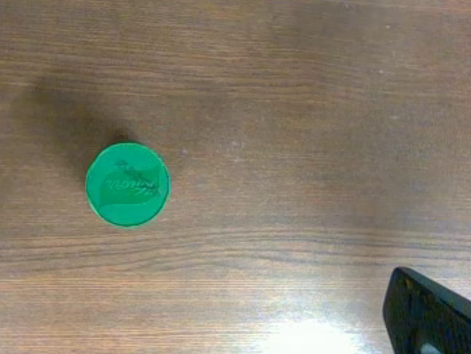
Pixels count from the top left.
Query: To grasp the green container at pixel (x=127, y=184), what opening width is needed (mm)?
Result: 64 millimetres
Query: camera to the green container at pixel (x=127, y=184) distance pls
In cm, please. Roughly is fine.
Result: 34 centimetres
